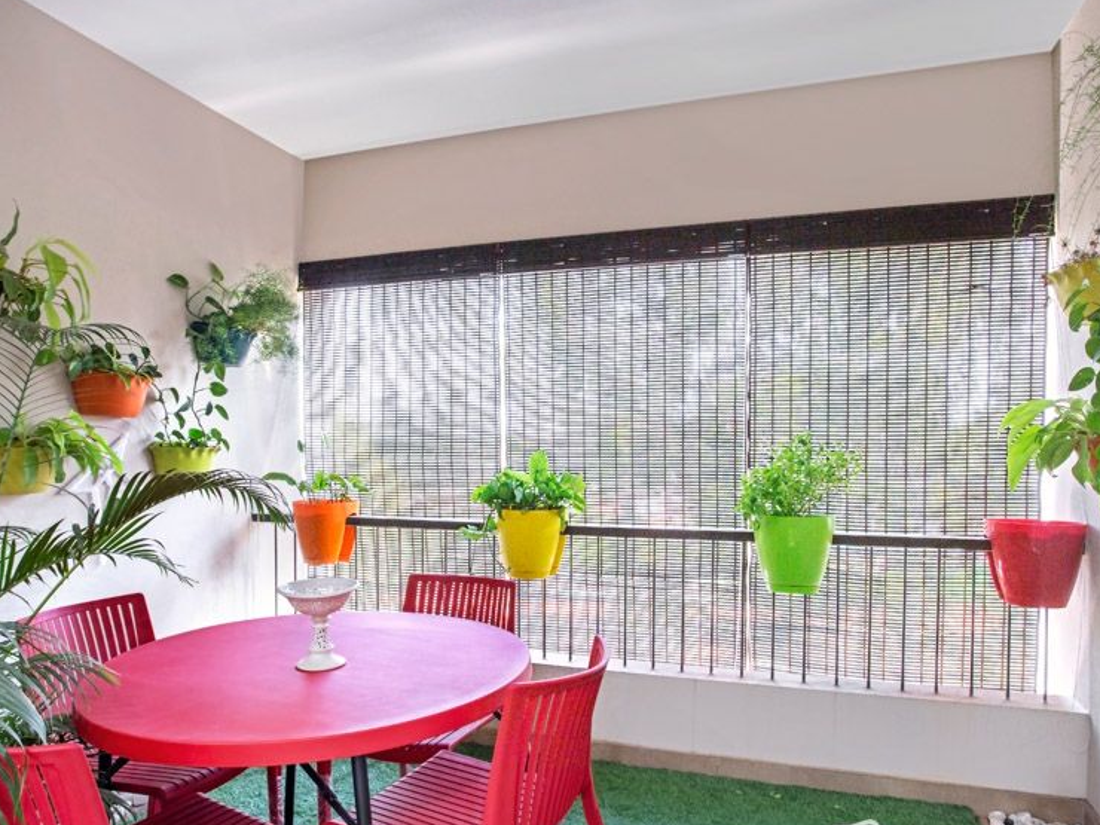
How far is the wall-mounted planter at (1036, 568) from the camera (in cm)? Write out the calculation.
Edge pixels: (987, 553), (1084, 553)
Real size ≈ 32.5 cm
Apparent size = 1084 - 987 = 97 px
Focal length ≈ 730 px
Depth = focal length * real size / apparent size = 730 * 32.5 / 97 = 244.6 cm
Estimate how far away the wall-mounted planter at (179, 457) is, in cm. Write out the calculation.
Edge pixels: (147, 448), (218, 455)
Real size ≈ 28.7 cm
Apparent size = sqrt((218 - 147)^2 + (455 - 448)^2) = 71 px
Depth = focal length * real size / apparent size = 730 * 28.7 / 71 = 295.1 cm
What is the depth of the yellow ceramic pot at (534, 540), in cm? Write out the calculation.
Edge pixels: (529, 510), (529, 580)
Real size ≈ 28.7 cm
Apparent size = 580 - 510 = 70 px
Depth = focal length * real size / apparent size = 730 * 28.7 / 70 = 299.3 cm
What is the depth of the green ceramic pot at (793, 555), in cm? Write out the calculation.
Edge pixels: (793, 515), (793, 595)
Real size ≈ 29.4 cm
Apparent size = 595 - 515 = 80 px
Depth = focal length * real size / apparent size = 730 * 29.4 / 80 = 268.3 cm
